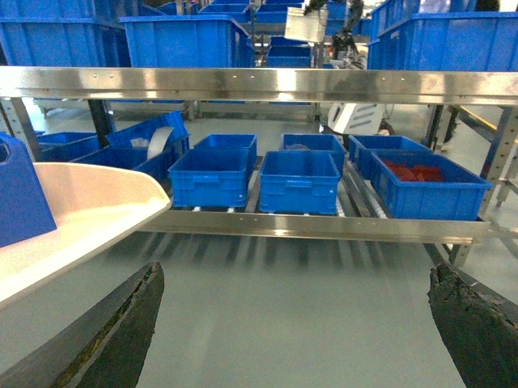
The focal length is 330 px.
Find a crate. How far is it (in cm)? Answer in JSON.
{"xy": [456, 198], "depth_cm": 125.1}
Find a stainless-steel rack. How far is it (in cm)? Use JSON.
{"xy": [110, 82], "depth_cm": 105.5}
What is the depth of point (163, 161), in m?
1.653
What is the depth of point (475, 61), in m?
0.999
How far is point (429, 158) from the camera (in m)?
1.640
